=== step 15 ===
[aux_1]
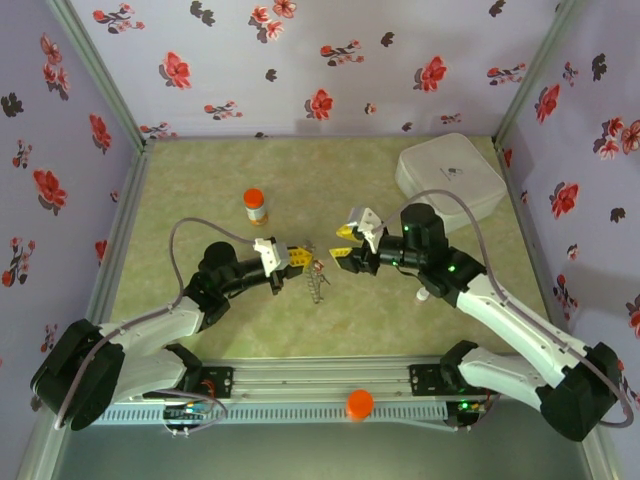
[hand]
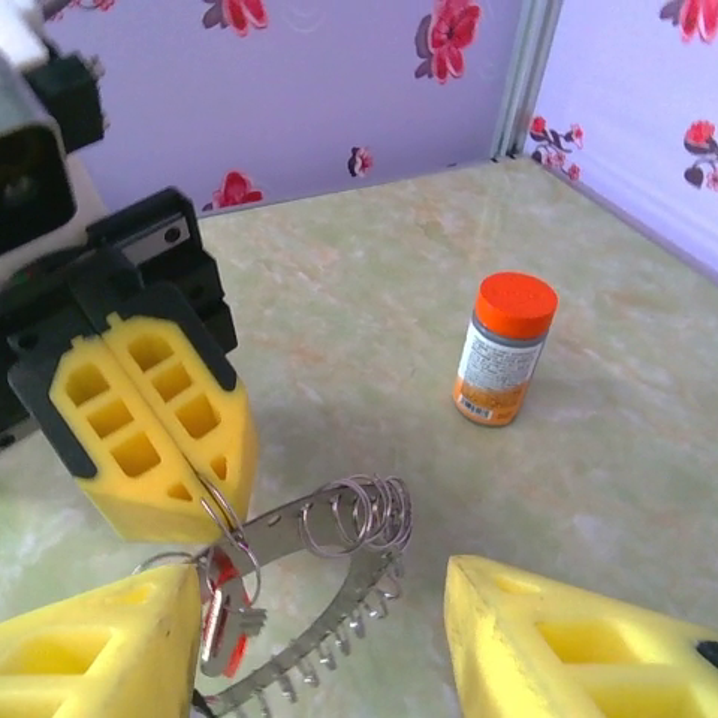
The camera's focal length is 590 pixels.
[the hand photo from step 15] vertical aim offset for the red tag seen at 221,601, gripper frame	1.9in down
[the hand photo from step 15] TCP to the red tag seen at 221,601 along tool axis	1.6in
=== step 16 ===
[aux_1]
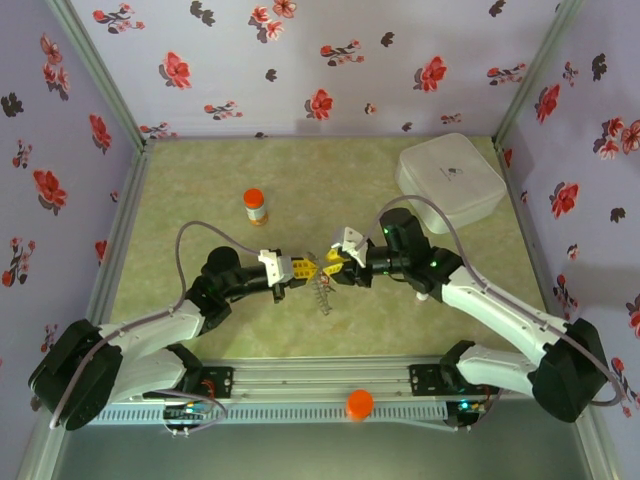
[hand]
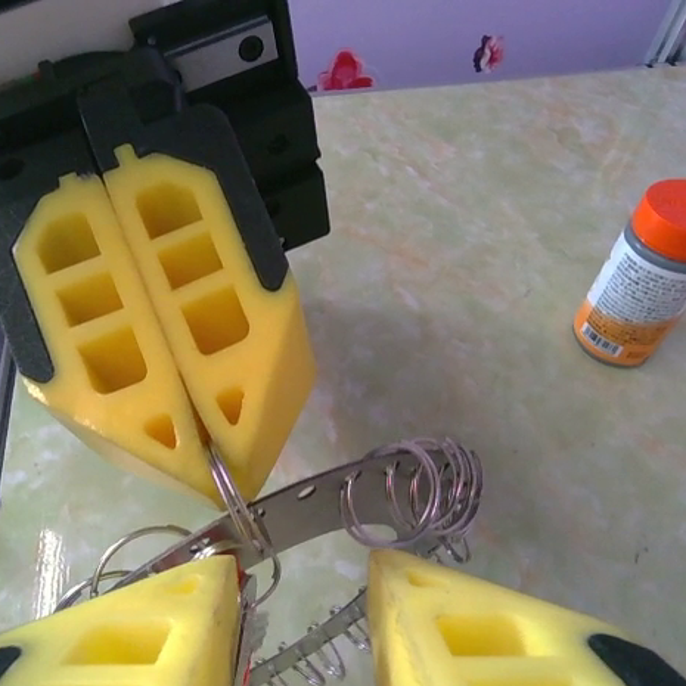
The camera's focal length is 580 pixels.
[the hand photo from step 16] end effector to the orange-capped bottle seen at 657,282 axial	9.3in
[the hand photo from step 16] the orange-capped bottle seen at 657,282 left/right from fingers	7.9in to the right
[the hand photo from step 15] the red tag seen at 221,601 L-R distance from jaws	1.0in to the left
